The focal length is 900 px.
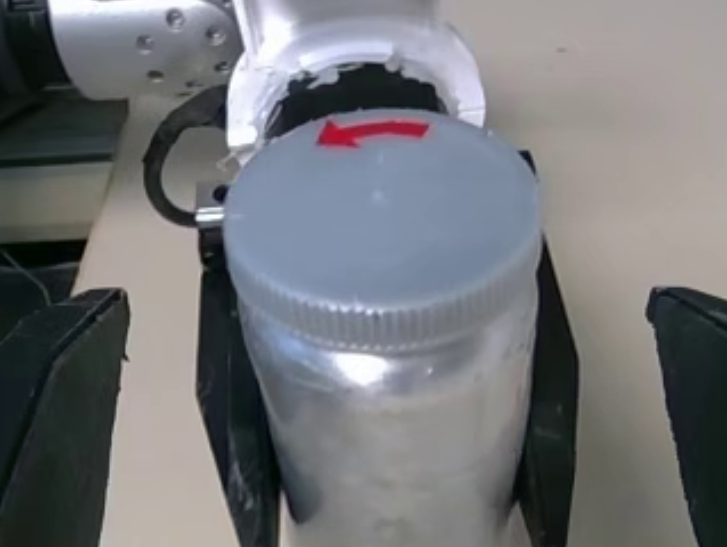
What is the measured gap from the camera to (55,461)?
97mm

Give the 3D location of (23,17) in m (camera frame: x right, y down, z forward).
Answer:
(-0.097, -0.073, 0.251)

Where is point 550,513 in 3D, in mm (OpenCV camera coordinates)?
(35, 45, 172)

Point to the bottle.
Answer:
[388,384]

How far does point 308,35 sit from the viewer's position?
8.07 inches

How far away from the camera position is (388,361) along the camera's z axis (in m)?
0.13

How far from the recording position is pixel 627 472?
0.943 ft

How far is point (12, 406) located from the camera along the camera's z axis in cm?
9.4

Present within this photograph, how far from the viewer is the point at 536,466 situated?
0.17m

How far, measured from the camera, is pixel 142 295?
362 mm

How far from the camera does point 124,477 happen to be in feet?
0.98
